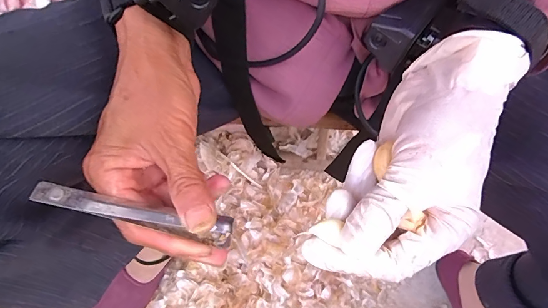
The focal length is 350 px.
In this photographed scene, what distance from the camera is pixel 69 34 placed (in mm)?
256

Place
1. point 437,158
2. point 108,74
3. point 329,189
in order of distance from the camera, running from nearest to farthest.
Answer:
point 437,158
point 108,74
point 329,189

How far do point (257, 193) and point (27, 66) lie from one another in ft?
1.436

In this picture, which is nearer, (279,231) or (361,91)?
(361,91)

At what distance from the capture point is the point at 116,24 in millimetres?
234

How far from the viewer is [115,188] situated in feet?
0.696

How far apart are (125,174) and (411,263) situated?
16.9 centimetres

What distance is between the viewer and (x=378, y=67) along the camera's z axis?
304mm

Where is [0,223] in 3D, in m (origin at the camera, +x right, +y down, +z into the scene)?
(-0.164, 0.042, 0.221)

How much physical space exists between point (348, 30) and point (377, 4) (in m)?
0.047

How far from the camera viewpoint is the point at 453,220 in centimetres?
17.3

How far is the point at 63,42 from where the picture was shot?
0.251m

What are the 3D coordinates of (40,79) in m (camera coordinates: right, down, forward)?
(-0.144, -0.045, 0.230)

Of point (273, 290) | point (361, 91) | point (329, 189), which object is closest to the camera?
point (361, 91)

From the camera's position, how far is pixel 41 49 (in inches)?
9.35

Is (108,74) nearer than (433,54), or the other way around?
(433,54)

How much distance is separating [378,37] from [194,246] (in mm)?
178

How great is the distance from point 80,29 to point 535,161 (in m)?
0.335

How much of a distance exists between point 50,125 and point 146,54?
2.94 inches

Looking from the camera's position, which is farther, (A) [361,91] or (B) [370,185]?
(A) [361,91]

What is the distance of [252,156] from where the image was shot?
0.633 m

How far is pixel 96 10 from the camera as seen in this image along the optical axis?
0.277 m

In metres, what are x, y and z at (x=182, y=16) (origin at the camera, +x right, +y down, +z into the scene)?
(-0.055, -0.083, 0.224)
